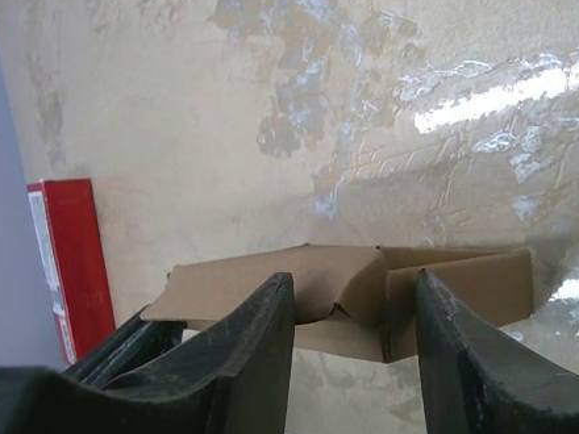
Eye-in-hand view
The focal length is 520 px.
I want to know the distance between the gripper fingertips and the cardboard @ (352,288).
8mm
